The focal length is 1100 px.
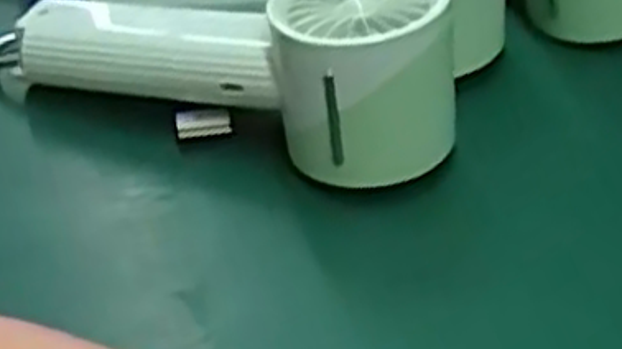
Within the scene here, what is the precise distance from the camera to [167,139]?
0.421m

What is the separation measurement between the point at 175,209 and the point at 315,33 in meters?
0.087

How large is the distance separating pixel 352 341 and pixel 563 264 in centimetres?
9.0

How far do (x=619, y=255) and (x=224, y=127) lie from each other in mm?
163

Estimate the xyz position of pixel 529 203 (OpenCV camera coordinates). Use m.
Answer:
(0.084, 0.011, 0.426)

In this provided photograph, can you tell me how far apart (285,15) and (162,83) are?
68 mm

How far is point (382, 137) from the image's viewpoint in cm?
37.8

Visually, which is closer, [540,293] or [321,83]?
[321,83]

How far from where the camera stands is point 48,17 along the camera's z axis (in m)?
0.442

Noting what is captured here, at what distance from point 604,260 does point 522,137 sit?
59 mm

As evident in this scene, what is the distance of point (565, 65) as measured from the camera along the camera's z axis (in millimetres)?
458

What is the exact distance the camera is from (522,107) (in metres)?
0.434

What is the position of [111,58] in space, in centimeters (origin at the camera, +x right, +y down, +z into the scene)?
(-7.8, -4.5, 43.0)

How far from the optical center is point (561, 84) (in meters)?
0.451

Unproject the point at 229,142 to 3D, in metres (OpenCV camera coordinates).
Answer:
(-0.031, -0.012, 0.416)

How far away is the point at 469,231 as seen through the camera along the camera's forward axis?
414 millimetres

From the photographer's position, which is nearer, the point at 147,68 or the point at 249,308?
the point at 249,308

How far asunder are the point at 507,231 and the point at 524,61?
73 millimetres

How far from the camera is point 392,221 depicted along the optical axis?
0.402 m

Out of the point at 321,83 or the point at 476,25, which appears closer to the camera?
the point at 321,83

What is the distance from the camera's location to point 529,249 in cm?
42.4
